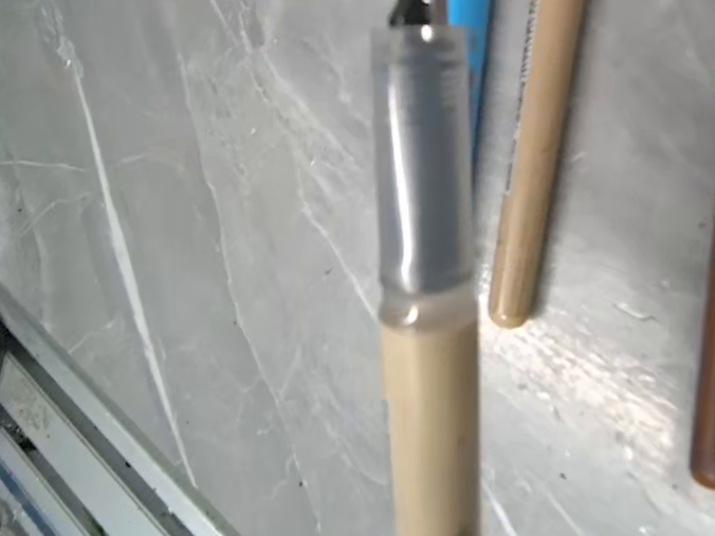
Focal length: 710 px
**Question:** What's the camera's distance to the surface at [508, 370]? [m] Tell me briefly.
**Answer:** The surface at [508, 370] lies at roughly 0.175 meters from the camera.

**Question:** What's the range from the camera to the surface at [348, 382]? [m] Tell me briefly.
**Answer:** The surface at [348, 382] is at a depth of 0.206 meters.

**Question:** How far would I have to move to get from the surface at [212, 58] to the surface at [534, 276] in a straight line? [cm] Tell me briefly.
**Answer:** Between the surface at [212, 58] and the surface at [534, 276], the distance is 12.5 centimeters.

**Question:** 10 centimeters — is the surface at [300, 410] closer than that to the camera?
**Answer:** No.

